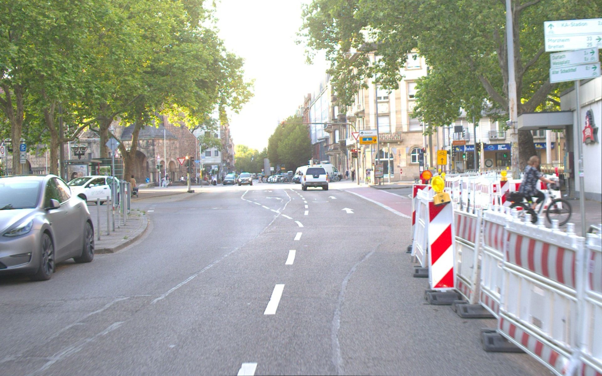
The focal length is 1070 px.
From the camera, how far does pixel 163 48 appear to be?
2758 inches

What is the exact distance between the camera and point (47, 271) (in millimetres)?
15471

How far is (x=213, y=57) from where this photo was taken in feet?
229

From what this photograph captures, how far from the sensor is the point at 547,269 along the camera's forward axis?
8020mm

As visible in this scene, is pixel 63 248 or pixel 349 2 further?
pixel 349 2

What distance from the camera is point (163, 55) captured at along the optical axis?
232 feet

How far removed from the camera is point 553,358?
772 cm

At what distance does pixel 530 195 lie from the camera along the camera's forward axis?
26.4m

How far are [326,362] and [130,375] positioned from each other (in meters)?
1.64

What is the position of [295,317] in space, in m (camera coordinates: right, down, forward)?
(-0.04, 1.42, 11.52)

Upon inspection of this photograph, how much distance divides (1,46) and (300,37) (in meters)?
14.7

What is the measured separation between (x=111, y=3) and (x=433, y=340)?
54.6m

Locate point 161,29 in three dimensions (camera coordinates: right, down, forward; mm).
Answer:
(-10057, -11215, 78549)

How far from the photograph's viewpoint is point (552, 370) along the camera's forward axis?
7.67m

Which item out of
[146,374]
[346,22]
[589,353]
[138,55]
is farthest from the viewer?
[138,55]

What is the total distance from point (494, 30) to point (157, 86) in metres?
33.9

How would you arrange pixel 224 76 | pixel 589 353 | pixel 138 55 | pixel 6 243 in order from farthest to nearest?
pixel 224 76 → pixel 138 55 → pixel 6 243 → pixel 589 353

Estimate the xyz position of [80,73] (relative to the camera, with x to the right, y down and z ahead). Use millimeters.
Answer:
(-11643, -5852, 57151)

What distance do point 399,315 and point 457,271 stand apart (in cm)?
108

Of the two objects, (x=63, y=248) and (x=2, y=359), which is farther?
(x=63, y=248)

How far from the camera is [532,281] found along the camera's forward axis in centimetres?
844

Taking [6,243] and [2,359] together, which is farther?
[6,243]

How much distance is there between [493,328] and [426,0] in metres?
31.9
